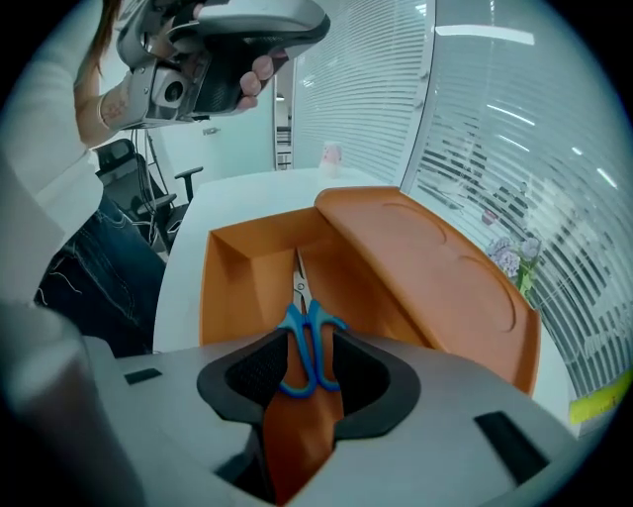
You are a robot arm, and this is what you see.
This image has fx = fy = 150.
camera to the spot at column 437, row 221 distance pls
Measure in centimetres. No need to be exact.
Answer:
15 centimetres.
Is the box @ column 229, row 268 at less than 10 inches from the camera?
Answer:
Yes.
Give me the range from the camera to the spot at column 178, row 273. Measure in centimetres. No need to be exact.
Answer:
15 centimetres.
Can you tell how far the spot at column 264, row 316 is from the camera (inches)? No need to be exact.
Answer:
5 inches.
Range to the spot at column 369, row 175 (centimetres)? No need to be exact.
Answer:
53 centimetres.
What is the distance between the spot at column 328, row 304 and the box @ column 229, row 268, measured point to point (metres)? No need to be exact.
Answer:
0.12 metres.
